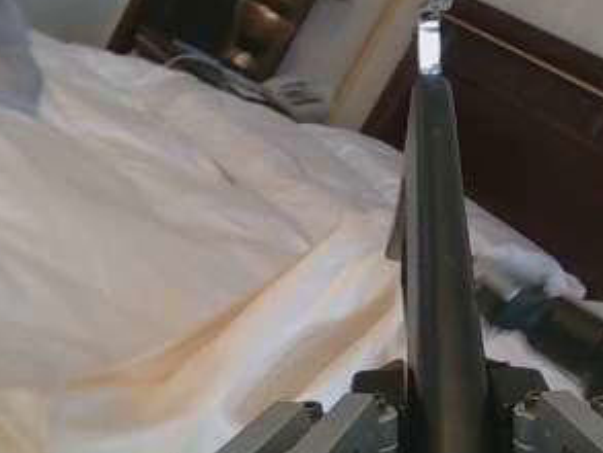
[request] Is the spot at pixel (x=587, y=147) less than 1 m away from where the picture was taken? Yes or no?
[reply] no
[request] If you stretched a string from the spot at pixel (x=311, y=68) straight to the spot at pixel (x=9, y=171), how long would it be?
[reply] ~2.13 m
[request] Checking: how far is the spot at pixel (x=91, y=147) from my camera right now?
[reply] ~1.18 m
